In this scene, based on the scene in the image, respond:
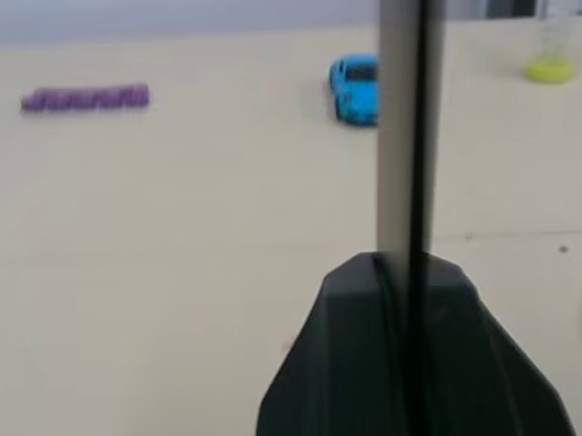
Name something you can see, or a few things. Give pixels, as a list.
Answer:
- thin sheet (406, 74)

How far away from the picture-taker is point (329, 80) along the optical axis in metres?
0.468

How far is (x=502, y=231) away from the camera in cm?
27.9

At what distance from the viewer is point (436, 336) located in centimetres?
7.0

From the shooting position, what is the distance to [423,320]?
71mm

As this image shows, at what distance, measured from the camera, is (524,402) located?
65mm

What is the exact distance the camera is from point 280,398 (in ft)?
0.224

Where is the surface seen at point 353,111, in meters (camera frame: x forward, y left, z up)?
(0.395, -0.041, 0.071)

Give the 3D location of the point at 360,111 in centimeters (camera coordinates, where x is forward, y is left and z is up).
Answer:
(39.3, -4.5, 7.1)

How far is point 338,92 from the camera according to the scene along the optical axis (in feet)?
1.376

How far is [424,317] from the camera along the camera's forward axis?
71 millimetres
